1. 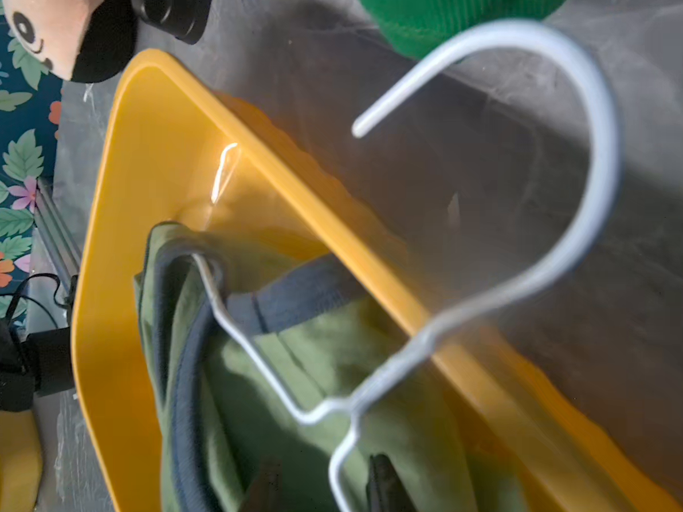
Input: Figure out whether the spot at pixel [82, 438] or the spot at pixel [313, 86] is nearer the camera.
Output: spot at pixel [313, 86]
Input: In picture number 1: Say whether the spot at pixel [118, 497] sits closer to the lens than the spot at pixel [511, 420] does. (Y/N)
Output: N
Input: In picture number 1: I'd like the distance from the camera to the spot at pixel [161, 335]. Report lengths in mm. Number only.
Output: 199
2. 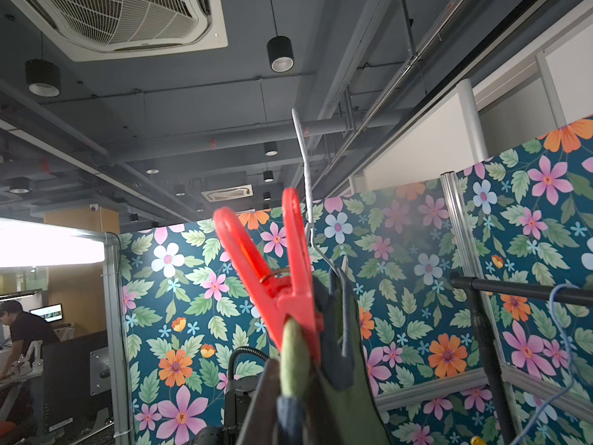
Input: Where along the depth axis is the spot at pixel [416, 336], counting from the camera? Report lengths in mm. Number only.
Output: 871
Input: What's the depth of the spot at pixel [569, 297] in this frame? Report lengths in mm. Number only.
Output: 377
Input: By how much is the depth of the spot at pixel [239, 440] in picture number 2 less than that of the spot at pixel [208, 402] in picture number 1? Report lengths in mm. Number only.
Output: 88
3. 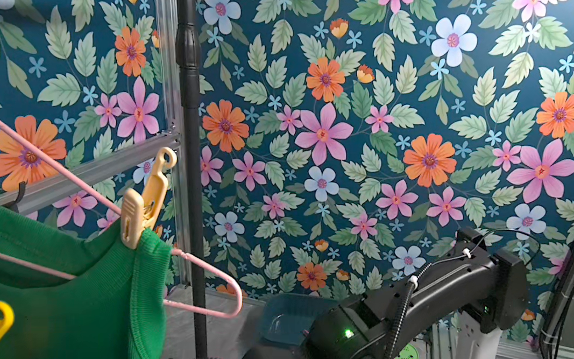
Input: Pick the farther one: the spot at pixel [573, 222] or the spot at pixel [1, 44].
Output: spot at pixel [573, 222]
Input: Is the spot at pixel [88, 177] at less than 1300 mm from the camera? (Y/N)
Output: Y
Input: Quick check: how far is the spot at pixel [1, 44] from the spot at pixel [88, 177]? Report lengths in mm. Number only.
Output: 228
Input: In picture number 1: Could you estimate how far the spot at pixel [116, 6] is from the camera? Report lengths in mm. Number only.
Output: 316
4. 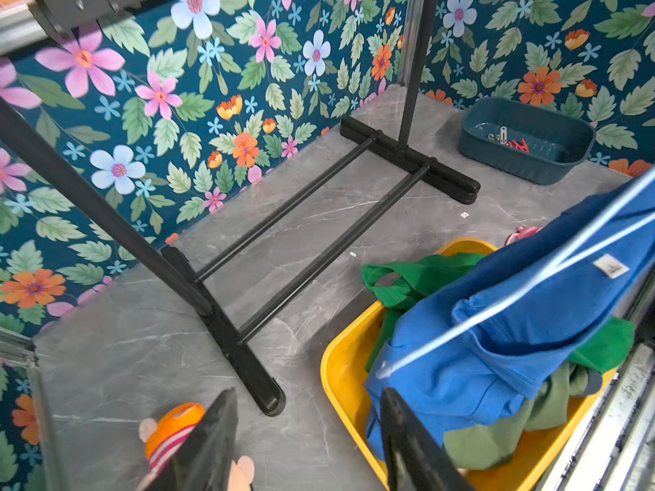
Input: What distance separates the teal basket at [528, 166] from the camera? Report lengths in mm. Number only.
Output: 620
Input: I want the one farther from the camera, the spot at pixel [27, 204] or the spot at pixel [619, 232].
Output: spot at pixel [27, 204]
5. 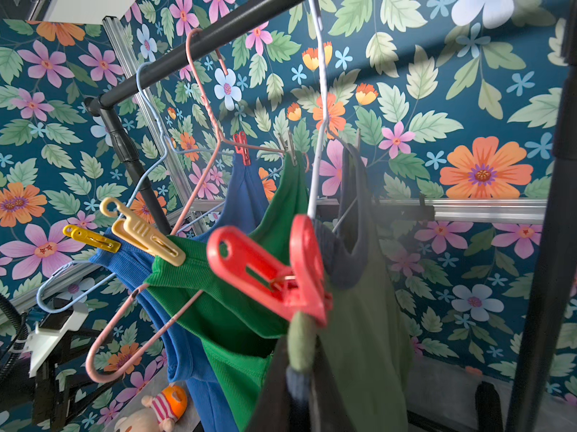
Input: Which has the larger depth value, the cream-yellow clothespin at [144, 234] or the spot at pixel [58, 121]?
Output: spot at pixel [58, 121]
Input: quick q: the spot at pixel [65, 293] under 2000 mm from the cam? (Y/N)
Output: Y
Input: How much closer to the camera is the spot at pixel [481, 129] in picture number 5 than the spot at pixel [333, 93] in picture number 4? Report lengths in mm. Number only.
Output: 402
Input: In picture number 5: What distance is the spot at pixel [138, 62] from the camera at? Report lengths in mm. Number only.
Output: 709
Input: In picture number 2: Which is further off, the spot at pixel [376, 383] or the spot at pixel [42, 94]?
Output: spot at pixel [42, 94]
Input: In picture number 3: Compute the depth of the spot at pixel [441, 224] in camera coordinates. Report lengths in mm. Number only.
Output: 863
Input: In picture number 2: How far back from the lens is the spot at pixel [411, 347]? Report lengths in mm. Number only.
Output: 866
